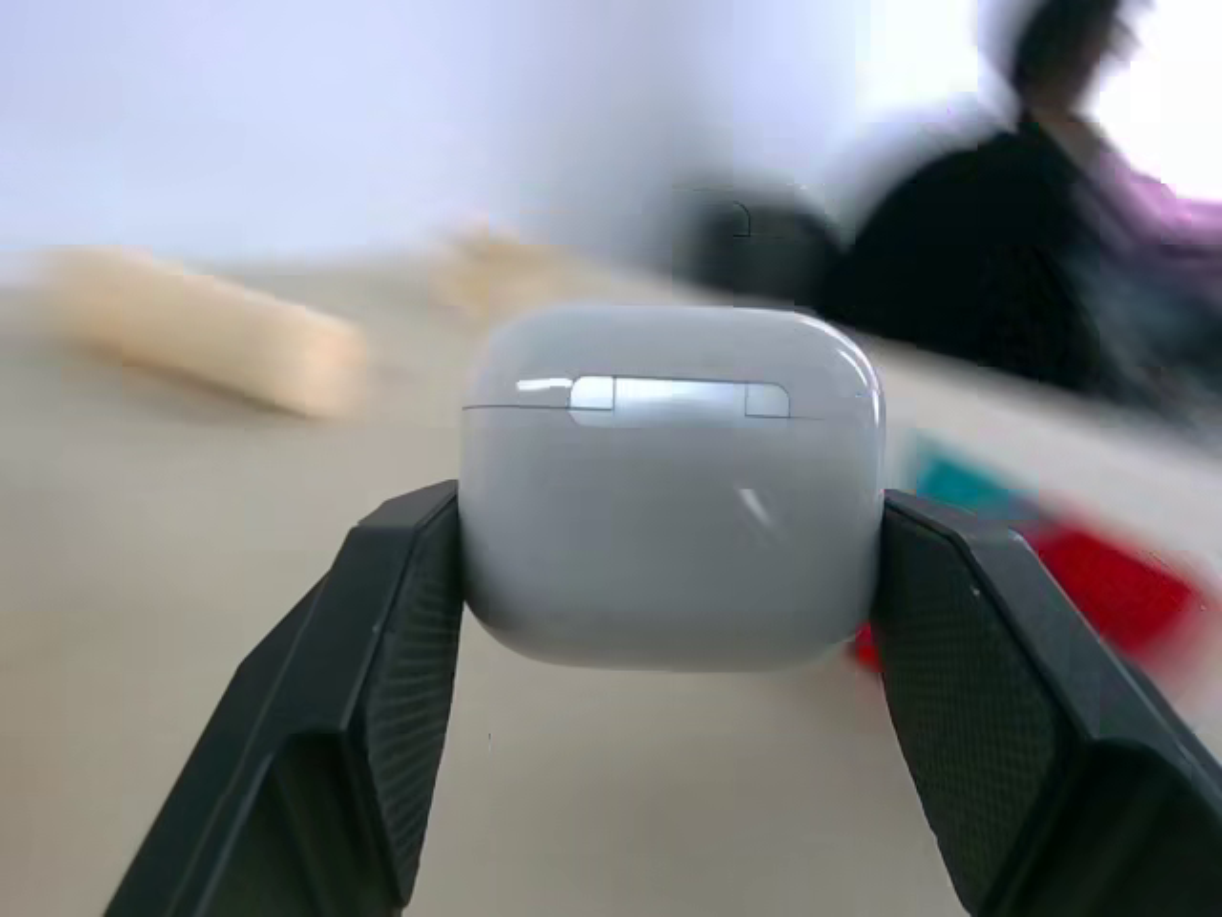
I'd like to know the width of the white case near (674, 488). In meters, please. 0.050 m
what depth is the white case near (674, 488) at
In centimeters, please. 8.8 cm
